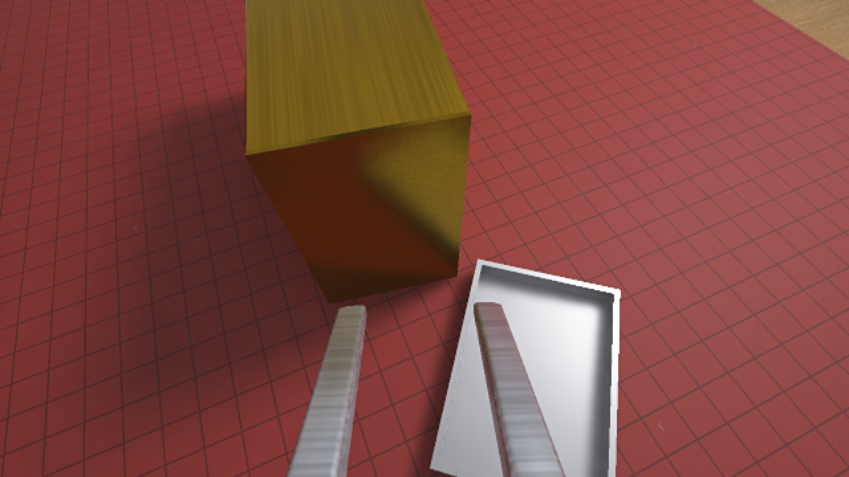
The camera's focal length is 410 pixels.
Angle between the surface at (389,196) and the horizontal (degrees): 90
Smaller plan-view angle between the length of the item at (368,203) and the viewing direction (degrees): 10
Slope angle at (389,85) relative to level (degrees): 0
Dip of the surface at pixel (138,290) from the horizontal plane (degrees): 0
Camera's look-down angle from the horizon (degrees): 58
